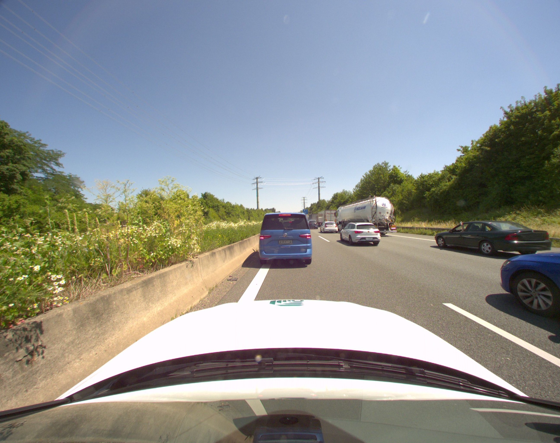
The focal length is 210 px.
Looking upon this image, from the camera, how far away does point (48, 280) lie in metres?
1.83

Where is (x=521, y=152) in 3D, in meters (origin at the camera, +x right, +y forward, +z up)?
(21.59, 19.07, 6.11)

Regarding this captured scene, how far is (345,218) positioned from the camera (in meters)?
29.3

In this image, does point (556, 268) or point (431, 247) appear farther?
point (431, 247)

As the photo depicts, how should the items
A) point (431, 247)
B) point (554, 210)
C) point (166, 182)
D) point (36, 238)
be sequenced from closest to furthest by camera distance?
1. point (36, 238)
2. point (166, 182)
3. point (431, 247)
4. point (554, 210)

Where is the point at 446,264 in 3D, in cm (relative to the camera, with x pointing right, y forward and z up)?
(544, 699, -147)

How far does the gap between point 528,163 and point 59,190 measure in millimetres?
69091

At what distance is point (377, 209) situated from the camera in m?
19.5

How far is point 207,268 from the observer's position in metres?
4.97

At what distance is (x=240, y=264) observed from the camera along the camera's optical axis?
7389 millimetres

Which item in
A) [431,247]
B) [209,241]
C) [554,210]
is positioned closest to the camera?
[209,241]

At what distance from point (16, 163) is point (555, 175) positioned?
66674 mm

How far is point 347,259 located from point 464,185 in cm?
2744

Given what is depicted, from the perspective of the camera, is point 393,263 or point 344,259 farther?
point 344,259

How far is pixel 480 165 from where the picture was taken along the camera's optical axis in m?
21.7

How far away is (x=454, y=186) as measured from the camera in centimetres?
2582

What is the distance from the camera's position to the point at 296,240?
23.3ft

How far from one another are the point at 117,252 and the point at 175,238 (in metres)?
1.05

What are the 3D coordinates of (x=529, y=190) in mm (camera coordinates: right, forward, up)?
(20509, 17487, 2485)

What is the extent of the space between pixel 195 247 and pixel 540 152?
92.1 ft

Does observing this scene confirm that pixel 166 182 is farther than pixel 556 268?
Yes

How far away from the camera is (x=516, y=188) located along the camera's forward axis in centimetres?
1932

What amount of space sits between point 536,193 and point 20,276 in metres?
27.5
